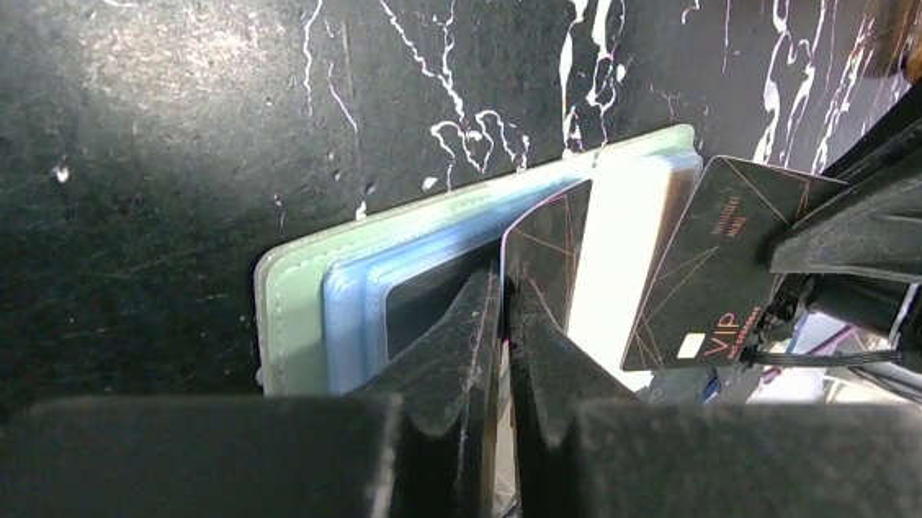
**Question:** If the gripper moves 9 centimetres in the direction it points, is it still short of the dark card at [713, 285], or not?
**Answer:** no

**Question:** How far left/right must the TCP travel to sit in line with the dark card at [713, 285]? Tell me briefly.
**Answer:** Approximately 7.2 centimetres to the right.

